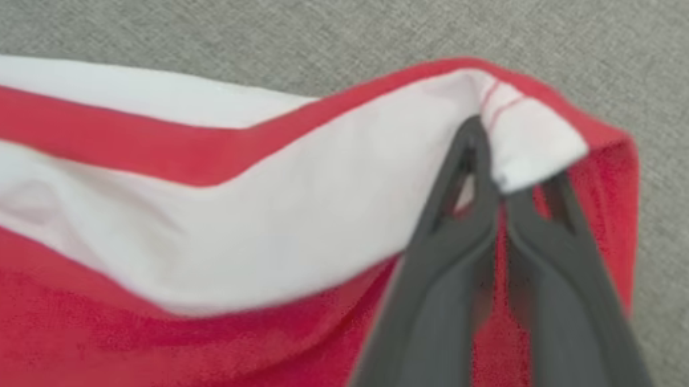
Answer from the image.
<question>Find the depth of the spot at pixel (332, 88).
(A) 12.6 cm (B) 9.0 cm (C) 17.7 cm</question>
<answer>C</answer>
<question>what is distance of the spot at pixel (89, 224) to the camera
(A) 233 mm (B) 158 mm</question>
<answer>B</answer>
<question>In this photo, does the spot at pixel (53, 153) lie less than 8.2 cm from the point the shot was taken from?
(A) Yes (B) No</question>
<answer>B</answer>
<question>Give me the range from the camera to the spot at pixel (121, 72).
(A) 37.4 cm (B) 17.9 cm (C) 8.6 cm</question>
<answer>B</answer>
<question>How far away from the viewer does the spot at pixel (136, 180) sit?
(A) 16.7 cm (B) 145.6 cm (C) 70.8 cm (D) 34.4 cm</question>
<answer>A</answer>
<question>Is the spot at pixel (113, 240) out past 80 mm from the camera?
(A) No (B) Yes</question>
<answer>B</answer>
